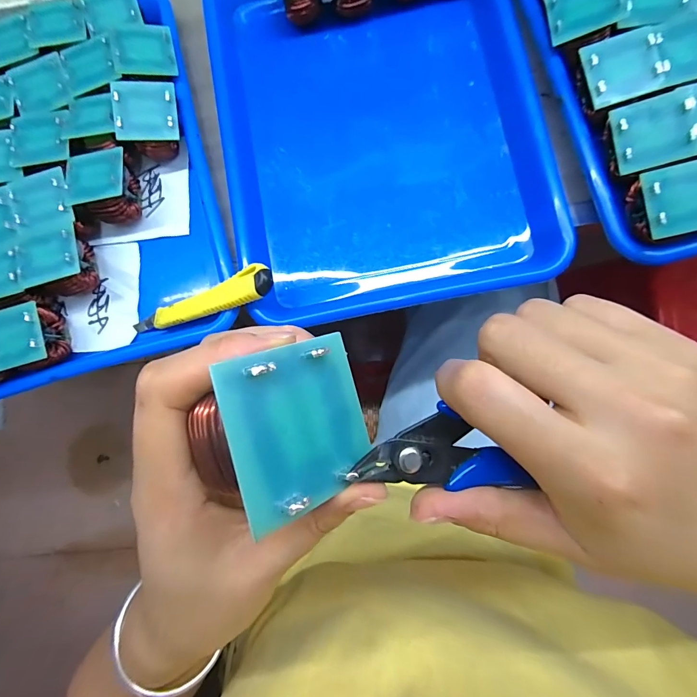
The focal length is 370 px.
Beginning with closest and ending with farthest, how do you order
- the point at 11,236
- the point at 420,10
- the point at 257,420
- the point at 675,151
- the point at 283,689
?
the point at 257,420 < the point at 283,689 < the point at 675,151 < the point at 11,236 < the point at 420,10

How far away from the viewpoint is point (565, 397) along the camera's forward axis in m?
0.11

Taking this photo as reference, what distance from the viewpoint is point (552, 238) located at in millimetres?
273

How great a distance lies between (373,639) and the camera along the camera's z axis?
0.20 metres

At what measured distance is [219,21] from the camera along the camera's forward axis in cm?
30.6

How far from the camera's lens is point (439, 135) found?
31.0 cm

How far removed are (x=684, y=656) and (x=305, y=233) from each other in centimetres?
34.1

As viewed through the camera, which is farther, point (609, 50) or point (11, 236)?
point (11, 236)

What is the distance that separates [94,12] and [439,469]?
0.44 meters

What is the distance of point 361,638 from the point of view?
8.05 inches

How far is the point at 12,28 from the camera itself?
11.44 inches

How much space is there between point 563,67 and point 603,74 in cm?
3.6

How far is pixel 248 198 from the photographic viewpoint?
11.88 inches

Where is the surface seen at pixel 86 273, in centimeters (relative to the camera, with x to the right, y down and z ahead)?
(-22.1, -6.5, 30.1)

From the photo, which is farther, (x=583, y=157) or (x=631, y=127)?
(x=583, y=157)

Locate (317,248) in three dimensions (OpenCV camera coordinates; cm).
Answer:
(-2.7, -8.7, 30.9)

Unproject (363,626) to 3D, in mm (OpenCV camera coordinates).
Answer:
(7, 148, 210)

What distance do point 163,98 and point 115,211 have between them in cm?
9.9

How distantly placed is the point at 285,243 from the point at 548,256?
0.20 meters

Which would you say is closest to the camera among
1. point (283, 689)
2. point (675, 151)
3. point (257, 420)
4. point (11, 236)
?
point (257, 420)

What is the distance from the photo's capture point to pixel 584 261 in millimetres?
696

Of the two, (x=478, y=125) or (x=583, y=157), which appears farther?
(x=478, y=125)

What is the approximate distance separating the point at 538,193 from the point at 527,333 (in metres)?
0.22
